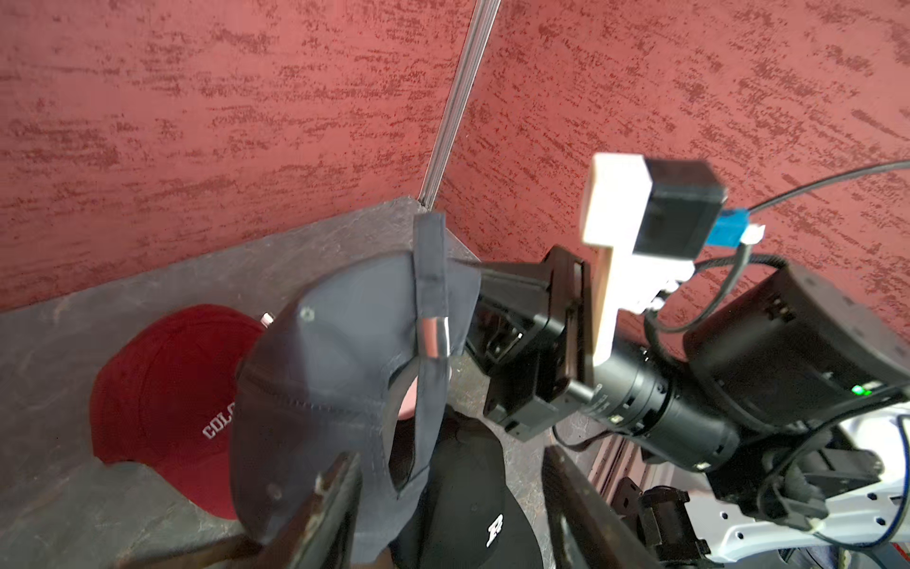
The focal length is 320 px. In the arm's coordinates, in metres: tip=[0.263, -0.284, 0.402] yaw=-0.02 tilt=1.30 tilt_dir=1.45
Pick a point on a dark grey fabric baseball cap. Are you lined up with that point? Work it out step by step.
Dark grey fabric baseball cap: at (374, 325)
Where the gripper would land if lowered straight down: (386, 535)
Offset right in the image ≈ -0.029 m
Offset up in the image ≈ 0.064 m
Image right, in the arm's axes = (cos(yaw), sin(yaw)) = (cos(-0.02), sin(-0.02)) = (1.000, -0.020)
Image up, in the arm's axes = (-sin(yaw), cos(yaw)) = (0.020, 1.000)
Move = offset right × image right + offset up × image up = -0.029 × (1.000, -0.020) + 0.064 × (0.020, 1.000) = (-0.028, 0.065) m
Target = tip + move = (0.263, -0.284) + (-0.028, 0.065) = (0.235, -0.219) m
Distance to move = √((-0.028)² + 0.065²) = 0.071 m
Lined up (within 0.02 m)? 0.071 ≥ 0.02, so no
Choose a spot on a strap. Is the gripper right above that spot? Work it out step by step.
Strap: at (431, 289)
Where the gripper would land if lowered straight down: (386, 535)
Offset right in the image ≈ -0.006 m, after correcting for the viewing angle (in raw pixels, the point is right of the landing spot)
Offset up in the image ≈ 0.084 m
Image right, in the arm's axes = (cos(yaw), sin(yaw)) = (cos(-0.02), sin(-0.02)) = (1.000, -0.020)
Image up, in the arm's axes = (-sin(yaw), cos(yaw)) = (0.020, 1.000)
Move = offset right × image right + offset up × image up = -0.006 × (1.000, -0.020) + 0.084 × (0.020, 1.000) = (-0.004, 0.084) m
Target = tip + move = (0.263, -0.284) + (-0.004, 0.084) = (0.259, -0.200) m
Distance to move = √((-0.004)² + 0.084²) = 0.084 m
Lined up (within 0.02 m)? 0.084 ≥ 0.02, so no
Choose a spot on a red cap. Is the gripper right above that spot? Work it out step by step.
Red cap: at (166, 388)
Where the gripper would land if lowered straight down: (386, 535)
Offset right in the image ≈ -0.213 m
Offset up in the image ≈ 0.135 m
Image right, in the arm's axes = (cos(yaw), sin(yaw)) = (cos(-0.02), sin(-0.02)) = (1.000, -0.020)
Image up, in the arm's axes = (-sin(yaw), cos(yaw)) = (0.020, 1.000)
Move = offset right × image right + offset up × image up = -0.213 × (1.000, -0.020) + 0.135 × (0.020, 1.000) = (-0.210, 0.139) m
Target = tip + move = (0.263, -0.284) + (-0.210, 0.139) = (0.053, -0.145) m
Distance to move = √((-0.210)² + 0.139²) = 0.252 m
Lined up (within 0.02 m)? 0.252 ≥ 0.02, so no
